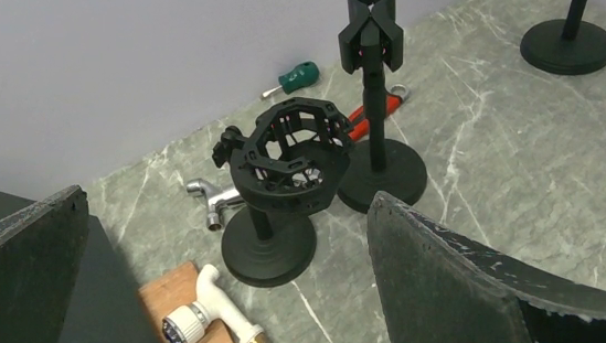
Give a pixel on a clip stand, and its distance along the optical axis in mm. (x=372, y=41), 401 millimeters
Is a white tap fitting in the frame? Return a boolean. true
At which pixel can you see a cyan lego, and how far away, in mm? There isn't a cyan lego in this view.
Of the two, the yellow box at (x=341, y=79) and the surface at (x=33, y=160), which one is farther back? I can't tell, because I don't see any yellow box.
